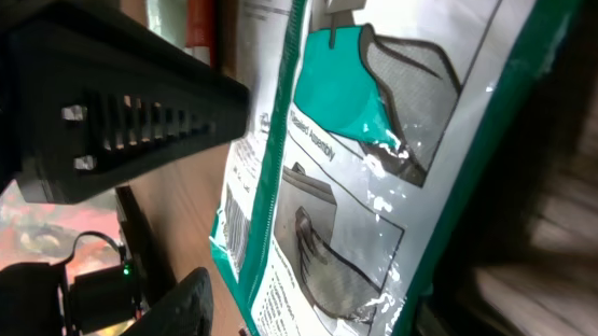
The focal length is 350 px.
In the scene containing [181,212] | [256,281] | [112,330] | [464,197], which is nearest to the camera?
[464,197]

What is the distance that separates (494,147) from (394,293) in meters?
0.043

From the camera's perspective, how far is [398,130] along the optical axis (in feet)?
0.266

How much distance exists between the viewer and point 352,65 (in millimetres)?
91

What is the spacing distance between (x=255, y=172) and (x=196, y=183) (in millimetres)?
123

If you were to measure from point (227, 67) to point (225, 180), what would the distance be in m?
0.060

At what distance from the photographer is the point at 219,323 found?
0.253 meters

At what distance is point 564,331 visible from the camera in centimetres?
7.0

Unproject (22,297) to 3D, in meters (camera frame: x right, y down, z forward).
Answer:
(-0.267, 0.125, 0.330)

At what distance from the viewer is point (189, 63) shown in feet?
0.458

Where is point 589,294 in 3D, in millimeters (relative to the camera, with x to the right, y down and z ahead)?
(54, 23, 65)

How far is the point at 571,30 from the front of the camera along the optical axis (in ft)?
0.204

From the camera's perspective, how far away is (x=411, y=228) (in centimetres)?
8.2

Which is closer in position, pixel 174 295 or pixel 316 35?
pixel 174 295

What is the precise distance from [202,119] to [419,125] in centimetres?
9.0

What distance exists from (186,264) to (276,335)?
19.0cm

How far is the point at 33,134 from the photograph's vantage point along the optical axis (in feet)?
0.376

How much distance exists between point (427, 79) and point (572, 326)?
5.6 centimetres

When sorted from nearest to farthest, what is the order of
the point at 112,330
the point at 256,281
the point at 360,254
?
the point at 360,254 → the point at 256,281 → the point at 112,330

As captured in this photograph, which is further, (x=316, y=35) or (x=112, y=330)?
(x=112, y=330)

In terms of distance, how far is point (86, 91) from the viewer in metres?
0.117

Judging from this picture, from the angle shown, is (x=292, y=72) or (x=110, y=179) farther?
(x=110, y=179)

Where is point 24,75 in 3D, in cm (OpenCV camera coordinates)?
(-8.4, -2.8, 10.4)
